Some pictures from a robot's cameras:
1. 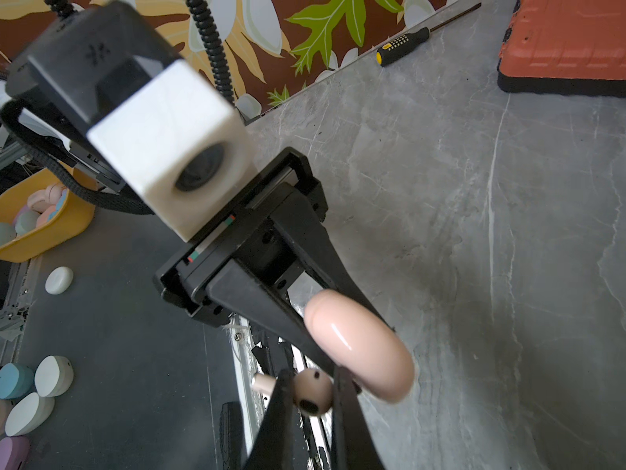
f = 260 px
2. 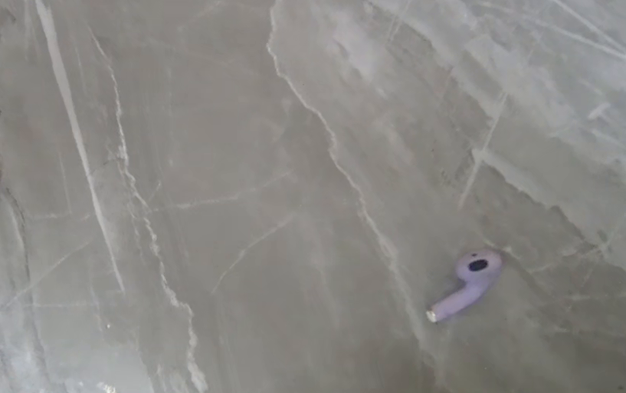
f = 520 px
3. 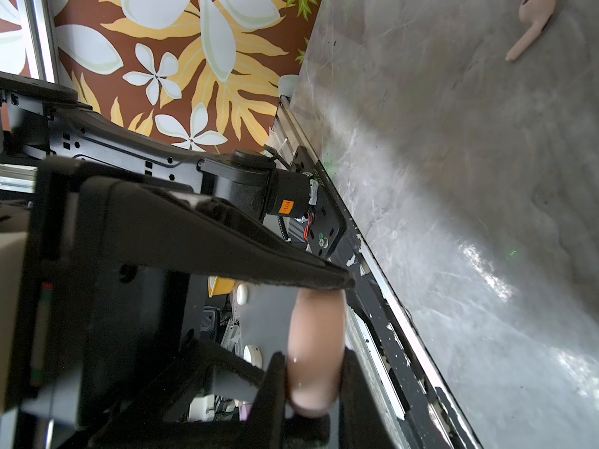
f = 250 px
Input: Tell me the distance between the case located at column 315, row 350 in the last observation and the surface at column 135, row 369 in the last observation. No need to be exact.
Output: 3 inches
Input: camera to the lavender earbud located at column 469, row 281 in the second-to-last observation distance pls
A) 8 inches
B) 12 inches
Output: A
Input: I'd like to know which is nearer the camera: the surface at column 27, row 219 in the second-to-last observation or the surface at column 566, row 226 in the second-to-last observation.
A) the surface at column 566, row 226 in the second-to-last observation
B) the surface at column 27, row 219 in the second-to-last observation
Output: B
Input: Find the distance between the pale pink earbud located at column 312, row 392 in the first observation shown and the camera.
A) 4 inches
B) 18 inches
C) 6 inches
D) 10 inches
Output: A
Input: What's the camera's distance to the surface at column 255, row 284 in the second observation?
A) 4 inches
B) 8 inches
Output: B
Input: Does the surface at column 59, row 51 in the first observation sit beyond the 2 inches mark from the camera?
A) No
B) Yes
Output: B
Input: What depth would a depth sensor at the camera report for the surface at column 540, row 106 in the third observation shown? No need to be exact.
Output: 6 inches
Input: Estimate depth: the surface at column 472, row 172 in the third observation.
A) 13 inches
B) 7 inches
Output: B
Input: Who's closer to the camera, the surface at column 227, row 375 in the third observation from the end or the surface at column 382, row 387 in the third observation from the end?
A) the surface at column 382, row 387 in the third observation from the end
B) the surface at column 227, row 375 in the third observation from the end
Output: A
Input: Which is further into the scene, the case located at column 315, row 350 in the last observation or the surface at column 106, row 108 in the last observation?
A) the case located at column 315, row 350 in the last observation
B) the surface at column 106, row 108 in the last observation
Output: B
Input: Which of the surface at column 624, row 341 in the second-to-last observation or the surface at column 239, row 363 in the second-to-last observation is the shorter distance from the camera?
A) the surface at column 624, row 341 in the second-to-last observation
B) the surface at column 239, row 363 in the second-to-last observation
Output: B
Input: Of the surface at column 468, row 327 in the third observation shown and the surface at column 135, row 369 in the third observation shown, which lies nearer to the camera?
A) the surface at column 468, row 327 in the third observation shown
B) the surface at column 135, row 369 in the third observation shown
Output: B
